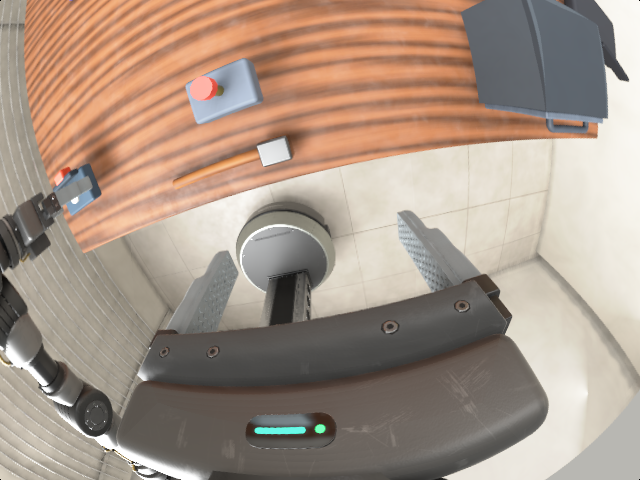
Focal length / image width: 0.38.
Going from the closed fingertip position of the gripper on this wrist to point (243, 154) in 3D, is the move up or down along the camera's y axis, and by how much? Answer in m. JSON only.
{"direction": "up", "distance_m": 0.188}

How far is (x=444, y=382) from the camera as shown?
38mm

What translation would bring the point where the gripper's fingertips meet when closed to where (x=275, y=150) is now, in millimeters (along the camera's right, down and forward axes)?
(-82, -176, 287)

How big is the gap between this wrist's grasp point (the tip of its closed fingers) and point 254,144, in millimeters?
424

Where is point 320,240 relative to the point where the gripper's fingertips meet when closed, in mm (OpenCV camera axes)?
(7, 0, 1035)

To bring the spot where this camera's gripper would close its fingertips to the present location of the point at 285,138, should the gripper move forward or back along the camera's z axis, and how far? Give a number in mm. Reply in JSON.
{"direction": "forward", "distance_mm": 276}

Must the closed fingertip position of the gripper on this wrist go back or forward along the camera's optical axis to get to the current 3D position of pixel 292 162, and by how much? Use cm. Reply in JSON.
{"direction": "forward", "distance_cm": 36.2}

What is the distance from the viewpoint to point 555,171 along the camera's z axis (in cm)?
114.9

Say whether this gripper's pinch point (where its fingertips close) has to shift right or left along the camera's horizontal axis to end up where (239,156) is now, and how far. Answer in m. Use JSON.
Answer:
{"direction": "left", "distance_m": 0.170}

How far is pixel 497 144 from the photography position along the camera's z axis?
1150 millimetres

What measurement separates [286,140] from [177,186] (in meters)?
0.30

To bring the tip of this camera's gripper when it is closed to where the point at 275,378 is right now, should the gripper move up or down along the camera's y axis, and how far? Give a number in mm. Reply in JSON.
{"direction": "down", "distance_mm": 30}

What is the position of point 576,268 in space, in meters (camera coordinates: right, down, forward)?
(1.951, 0.217, 1.067)

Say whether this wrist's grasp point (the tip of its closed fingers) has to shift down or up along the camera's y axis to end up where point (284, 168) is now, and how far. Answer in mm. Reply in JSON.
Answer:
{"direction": "up", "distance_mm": 164}

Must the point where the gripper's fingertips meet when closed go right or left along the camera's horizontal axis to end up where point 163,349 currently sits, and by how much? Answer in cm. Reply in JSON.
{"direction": "left", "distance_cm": 4.8}

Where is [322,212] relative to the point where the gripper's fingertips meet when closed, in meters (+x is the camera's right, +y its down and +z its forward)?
(0.019, -0.161, 1.228)

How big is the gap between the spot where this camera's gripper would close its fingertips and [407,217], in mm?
61

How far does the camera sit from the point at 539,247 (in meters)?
1.52
